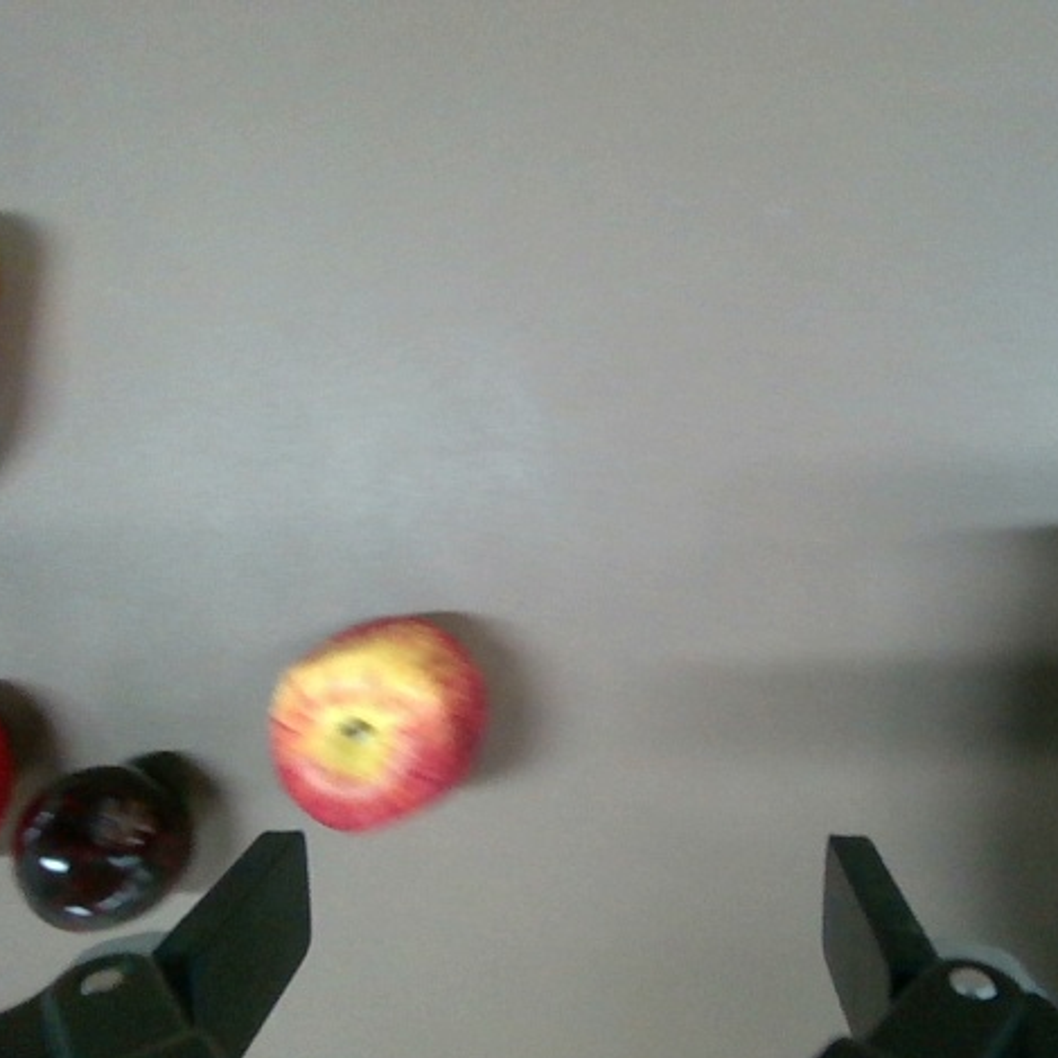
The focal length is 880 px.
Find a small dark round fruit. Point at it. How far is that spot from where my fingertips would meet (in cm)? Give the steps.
Where the fingertips would meet: at (565, 881), depth ≈ 16.4 cm
Small dark round fruit: at (100, 844), depth ≈ 31.1 cm
Ahead = object depth − fingertip depth = 31.1 − 16.4 = 14.7 cm
Right of the fingertips ≈ -17.7 cm
Down from the fingertips ≈ 4.3 cm
Total distance = √(ahead² + right² + down²) = √(14.7² + (-17.7)² + 4.3²) = 23.4 cm
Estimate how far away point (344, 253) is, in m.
0.334
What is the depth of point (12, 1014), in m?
0.107
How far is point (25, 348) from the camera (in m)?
0.349
